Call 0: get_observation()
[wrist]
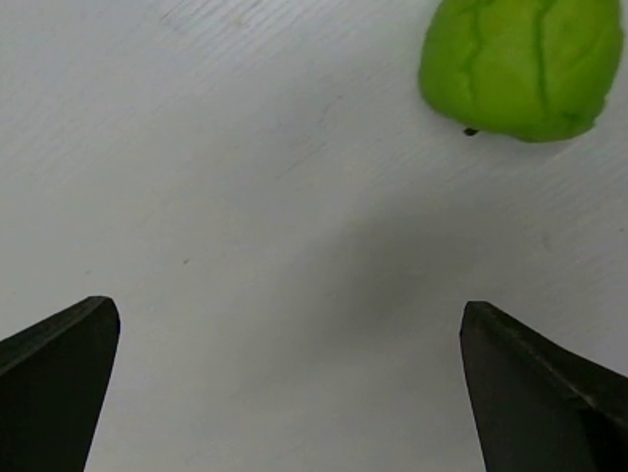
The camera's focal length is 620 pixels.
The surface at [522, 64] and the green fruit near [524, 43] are 6 mm apart.
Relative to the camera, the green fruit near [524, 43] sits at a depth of 198 mm.
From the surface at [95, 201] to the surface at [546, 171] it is 213 mm.
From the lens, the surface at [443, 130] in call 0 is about 273 mm away.
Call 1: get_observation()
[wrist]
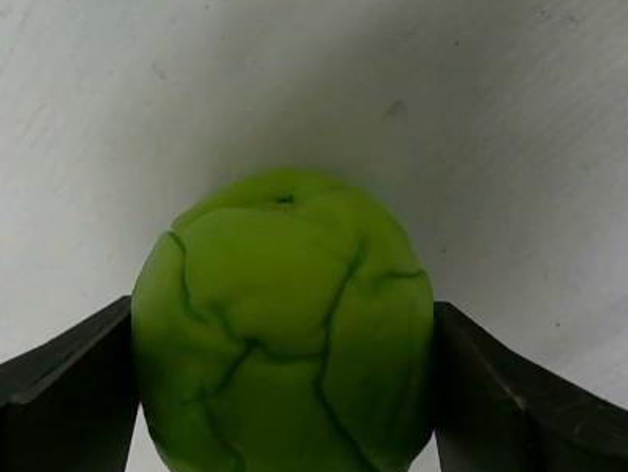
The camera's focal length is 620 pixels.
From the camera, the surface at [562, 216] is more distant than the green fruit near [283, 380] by 53 mm.
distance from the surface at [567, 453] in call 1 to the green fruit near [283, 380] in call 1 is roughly 56 mm
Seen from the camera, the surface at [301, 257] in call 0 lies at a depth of 300 mm.
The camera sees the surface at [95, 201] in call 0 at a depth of 306 mm.
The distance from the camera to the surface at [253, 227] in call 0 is 299 mm.
